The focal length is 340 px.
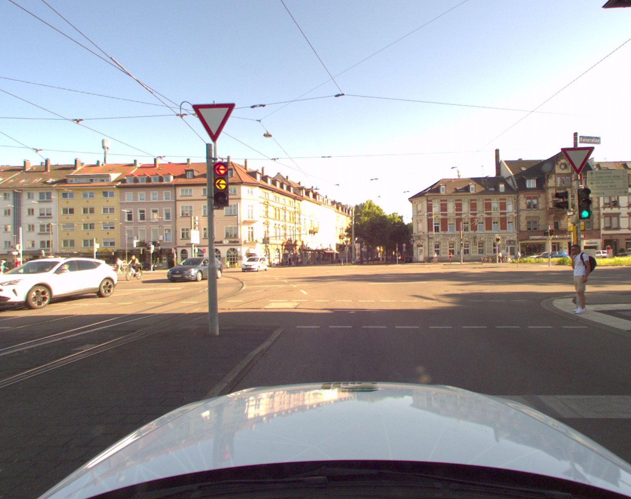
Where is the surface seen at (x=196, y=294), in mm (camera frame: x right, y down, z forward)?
(-4495, 1718, 13499)

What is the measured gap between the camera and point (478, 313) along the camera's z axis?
26.7ft

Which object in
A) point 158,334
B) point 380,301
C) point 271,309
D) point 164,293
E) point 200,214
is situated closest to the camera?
point 158,334

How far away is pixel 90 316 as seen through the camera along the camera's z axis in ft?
29.6

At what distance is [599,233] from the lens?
52.9 meters

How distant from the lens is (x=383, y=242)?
258ft

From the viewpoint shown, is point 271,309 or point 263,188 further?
point 263,188

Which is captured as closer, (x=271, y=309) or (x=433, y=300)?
(x=271, y=309)

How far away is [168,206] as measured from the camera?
200 feet

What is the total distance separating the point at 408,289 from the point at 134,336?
10.1 m

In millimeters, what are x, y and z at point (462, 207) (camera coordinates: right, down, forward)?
(24971, -7048, 55451)

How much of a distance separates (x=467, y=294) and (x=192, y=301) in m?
9.35

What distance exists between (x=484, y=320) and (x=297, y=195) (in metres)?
72.1

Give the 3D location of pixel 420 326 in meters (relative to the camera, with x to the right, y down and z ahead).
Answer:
(2.23, 1.59, 6.96)

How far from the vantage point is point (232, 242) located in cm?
5959

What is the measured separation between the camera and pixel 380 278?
62.3 ft

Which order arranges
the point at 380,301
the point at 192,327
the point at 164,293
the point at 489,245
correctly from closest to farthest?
1. the point at 192,327
2. the point at 380,301
3. the point at 164,293
4. the point at 489,245

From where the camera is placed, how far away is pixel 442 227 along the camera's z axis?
55.8 meters

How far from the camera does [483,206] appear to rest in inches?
2177

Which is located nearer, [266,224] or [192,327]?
[192,327]

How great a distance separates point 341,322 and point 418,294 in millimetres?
5430

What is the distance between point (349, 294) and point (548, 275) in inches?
540

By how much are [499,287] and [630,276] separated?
1031 cm
